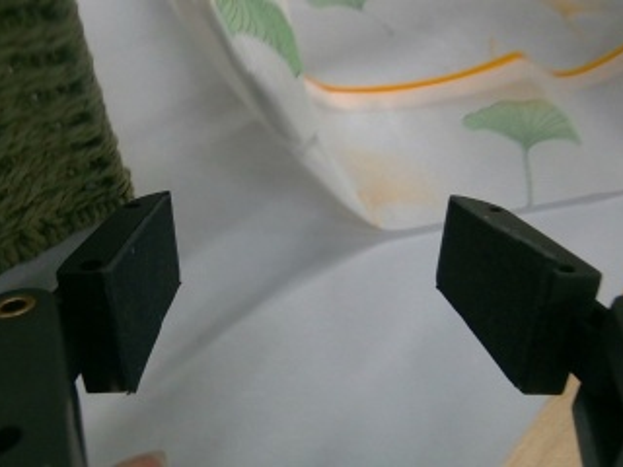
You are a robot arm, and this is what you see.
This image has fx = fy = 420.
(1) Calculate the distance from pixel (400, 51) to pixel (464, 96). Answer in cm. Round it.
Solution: 4 cm.
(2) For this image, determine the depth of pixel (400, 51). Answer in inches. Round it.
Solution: 9 in.
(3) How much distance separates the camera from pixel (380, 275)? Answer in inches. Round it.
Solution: 6 in.
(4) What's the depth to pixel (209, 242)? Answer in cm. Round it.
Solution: 15 cm.
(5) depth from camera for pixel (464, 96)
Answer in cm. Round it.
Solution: 22 cm.
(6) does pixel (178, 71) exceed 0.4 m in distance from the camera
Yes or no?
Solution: No.
